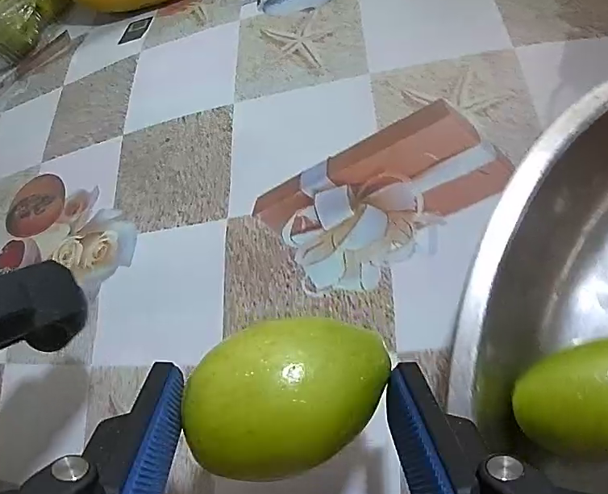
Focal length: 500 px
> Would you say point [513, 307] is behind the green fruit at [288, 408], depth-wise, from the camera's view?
Yes
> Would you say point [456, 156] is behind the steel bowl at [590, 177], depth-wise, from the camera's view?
Yes
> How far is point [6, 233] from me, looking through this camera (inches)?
10.3 in
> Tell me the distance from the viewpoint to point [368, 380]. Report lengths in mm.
115 mm
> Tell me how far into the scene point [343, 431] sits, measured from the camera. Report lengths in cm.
11.1 cm
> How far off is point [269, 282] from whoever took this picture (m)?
0.190 m
